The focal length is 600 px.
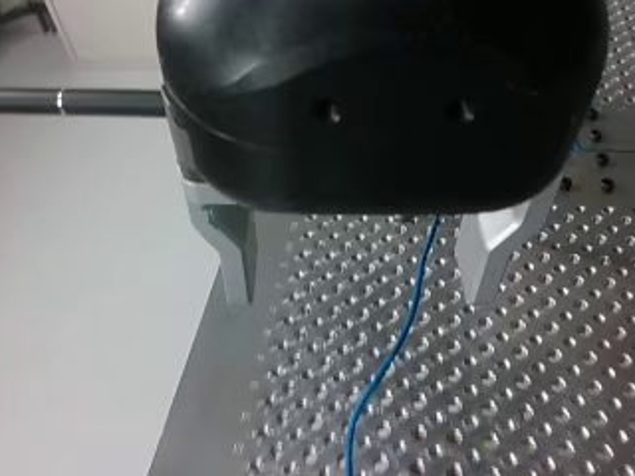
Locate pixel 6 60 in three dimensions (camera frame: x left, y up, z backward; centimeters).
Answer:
(107.2, 61.3, -209.9)

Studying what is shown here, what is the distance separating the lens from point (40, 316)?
1346 millimetres

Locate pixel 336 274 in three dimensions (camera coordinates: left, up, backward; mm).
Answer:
(-14, -26, -433)

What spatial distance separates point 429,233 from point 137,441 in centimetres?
88.6

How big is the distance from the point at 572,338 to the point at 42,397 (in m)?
1.12

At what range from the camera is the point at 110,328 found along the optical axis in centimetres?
130.5

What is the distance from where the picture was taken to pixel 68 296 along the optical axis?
1.38 meters

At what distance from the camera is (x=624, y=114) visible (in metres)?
0.53

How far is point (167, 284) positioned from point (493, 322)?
3.532 ft

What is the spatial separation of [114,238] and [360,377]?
4.048 ft

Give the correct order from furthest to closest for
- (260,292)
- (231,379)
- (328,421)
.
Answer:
1. (260,292)
2. (231,379)
3. (328,421)

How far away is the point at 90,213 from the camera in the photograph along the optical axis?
1.56 metres

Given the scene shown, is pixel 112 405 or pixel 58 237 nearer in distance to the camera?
pixel 112 405

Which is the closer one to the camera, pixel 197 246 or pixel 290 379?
pixel 290 379

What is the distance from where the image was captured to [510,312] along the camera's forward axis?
1.302 ft

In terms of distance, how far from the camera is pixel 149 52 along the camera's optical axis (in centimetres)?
194.1

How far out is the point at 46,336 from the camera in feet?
4.29
